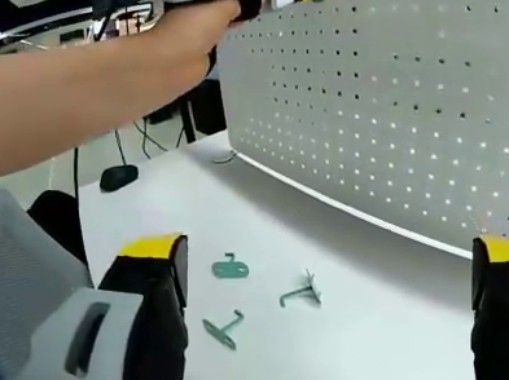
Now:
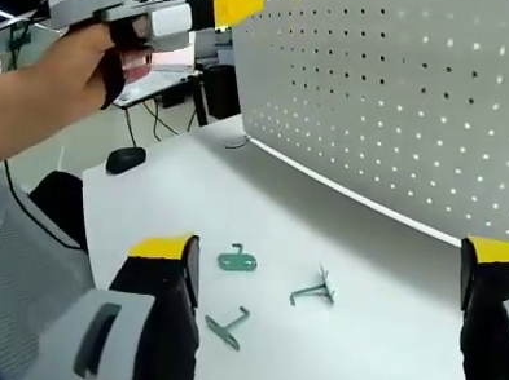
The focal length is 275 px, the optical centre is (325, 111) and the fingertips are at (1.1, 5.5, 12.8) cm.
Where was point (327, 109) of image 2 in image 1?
[307, 123]
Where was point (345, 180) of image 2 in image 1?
[327, 189]
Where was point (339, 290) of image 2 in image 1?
[325, 291]
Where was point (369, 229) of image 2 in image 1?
[352, 234]
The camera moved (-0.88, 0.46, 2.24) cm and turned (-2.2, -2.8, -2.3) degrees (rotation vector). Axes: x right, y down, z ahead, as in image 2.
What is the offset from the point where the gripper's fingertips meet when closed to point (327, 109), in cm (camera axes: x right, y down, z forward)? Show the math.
In image 1: (307, 123)
Lens distortion: small
Corrected for the turn = (307, 123) rotated by (2.2, 2.8, 2.3) degrees = (320, 112)
Disparity in x = 320 - 327 = -7 px, too small to triangulate
Estimated depth ≈ 37.5 cm
Right of the camera = (x - centre x) · depth / focal length = (327 - 325) · 37.5 / 275 = 0.3 cm
Down from the camera = (y - centre y) · depth / focal length = (109 - 111) · 37.5 / 275 = -0.3 cm
From the fingertips = (right, down, depth) - fingertips = (0.3, -0.3, 37.5) - (1.1, 5.5, 12.8) = (-0.8, -5.8, 24.7) cm
Between the fingers? no
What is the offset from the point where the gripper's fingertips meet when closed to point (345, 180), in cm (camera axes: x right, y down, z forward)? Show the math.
In image 1: (327, 189)
Lens distortion: small
Corrected for the turn = (327, 189) rotated by (2.2, 2.8, 2.3) degrees = (337, 178)
Disparity in x = 337 - 345 = -8 px, too small to triangulate
Estimated depth ≈ 38.8 cm
Right of the camera ≈ 2.9 cm
Down from the camera ≈ 10.0 cm
From the fingertips = (right, down, depth) - fingertips = (2.9, 10.0, 38.8) - (1.1, 5.5, 12.8) = (1.8, 4.5, 26.0) cm
Between the fingers? no
